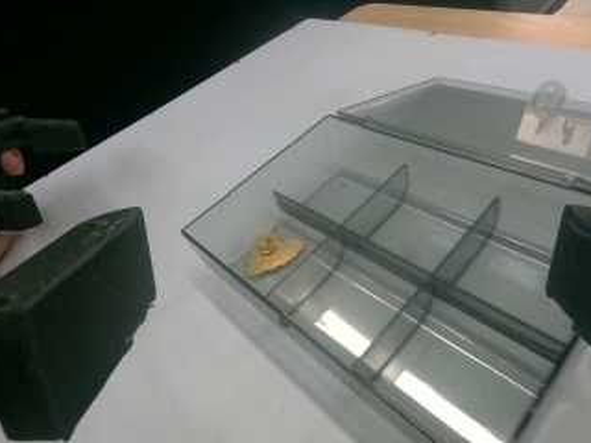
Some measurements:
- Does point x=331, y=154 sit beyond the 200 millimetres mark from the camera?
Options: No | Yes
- Yes
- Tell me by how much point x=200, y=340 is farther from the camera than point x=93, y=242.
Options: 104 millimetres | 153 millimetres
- 153 millimetres
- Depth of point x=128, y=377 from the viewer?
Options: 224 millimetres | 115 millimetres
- 224 millimetres
